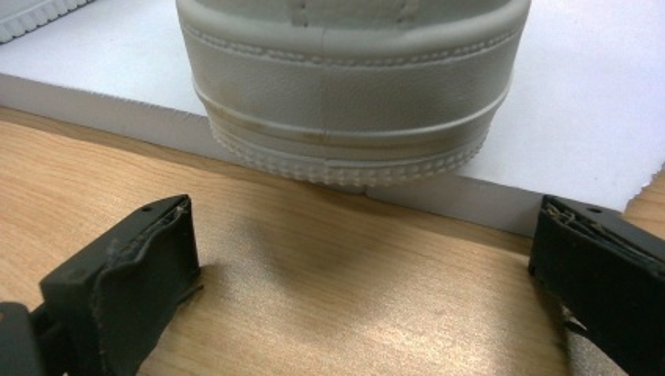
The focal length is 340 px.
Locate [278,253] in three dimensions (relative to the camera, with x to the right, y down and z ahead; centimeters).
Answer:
(-1.6, 1.9, 10.1)

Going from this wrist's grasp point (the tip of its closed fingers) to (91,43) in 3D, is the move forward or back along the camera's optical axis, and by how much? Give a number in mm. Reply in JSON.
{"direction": "forward", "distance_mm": 28}

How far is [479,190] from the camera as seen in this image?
98 millimetres

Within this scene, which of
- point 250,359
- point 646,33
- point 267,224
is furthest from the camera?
point 646,33

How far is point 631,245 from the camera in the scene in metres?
0.06

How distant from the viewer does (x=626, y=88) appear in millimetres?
123

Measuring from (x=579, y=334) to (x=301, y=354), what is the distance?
0.224ft

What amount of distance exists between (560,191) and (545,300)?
0.098 ft

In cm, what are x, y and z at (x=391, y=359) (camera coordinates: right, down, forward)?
(1.5, 4.2, 8.3)

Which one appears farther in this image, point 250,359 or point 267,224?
point 267,224

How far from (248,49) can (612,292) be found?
0.266 feet

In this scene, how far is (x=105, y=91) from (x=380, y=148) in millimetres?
106

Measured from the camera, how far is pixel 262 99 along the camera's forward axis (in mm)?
66

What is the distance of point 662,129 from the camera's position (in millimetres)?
109

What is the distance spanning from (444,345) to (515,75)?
0.10m

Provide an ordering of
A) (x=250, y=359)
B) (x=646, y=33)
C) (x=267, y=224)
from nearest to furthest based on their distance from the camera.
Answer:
(x=250, y=359) < (x=267, y=224) < (x=646, y=33)

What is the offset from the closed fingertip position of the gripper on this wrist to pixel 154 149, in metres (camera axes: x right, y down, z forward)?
(-0.076, -0.023, 0.016)

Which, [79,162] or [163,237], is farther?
[79,162]

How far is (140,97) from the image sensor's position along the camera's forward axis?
0.382 feet

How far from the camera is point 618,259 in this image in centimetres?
6.2

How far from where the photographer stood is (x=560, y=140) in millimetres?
106

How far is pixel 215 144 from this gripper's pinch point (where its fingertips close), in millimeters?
55

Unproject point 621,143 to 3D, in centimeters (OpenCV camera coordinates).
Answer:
(9.0, -1.4, 10.5)

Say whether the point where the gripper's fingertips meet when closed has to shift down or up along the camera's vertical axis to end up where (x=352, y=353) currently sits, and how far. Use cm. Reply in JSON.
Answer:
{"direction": "down", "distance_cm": 3.2}

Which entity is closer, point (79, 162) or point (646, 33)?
point (79, 162)

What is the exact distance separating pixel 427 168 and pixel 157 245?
6.0cm

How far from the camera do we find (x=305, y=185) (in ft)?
0.38
